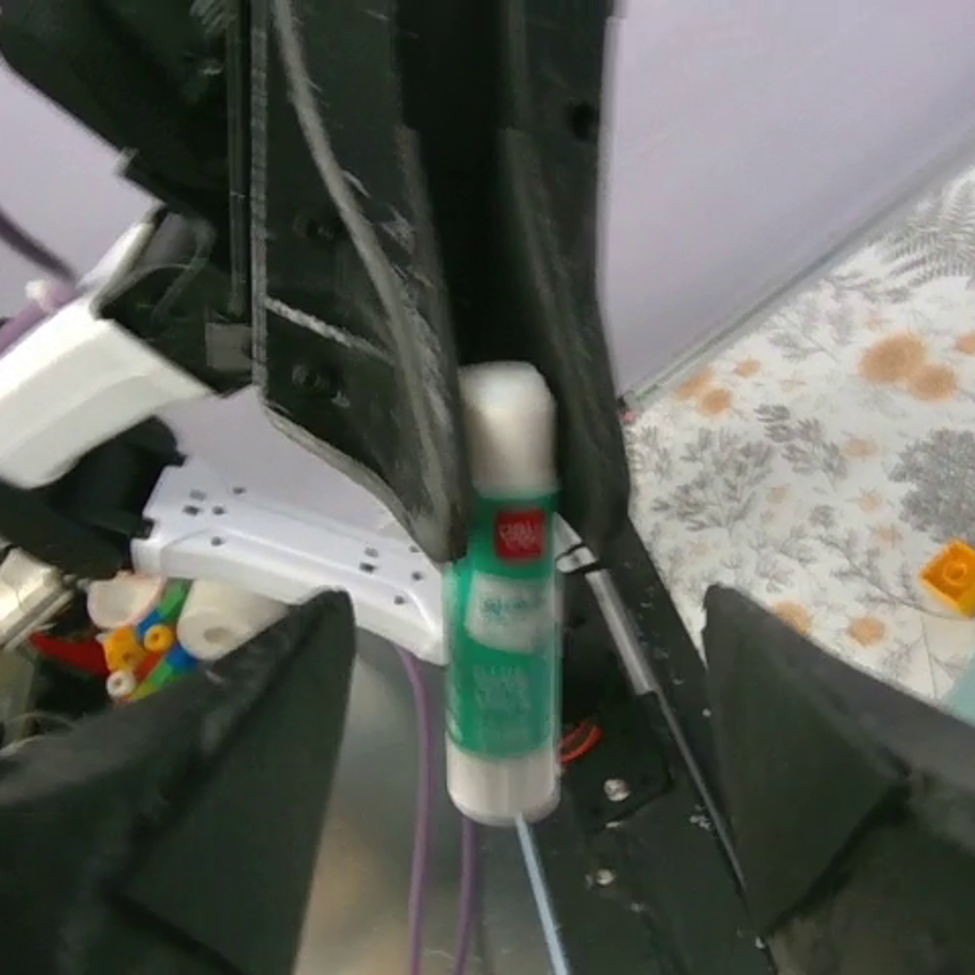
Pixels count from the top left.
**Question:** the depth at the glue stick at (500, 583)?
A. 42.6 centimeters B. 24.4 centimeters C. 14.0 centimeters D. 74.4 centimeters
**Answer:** C

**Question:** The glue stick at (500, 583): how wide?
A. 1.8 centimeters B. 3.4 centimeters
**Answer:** A

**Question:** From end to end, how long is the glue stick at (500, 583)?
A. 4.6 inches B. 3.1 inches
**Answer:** B

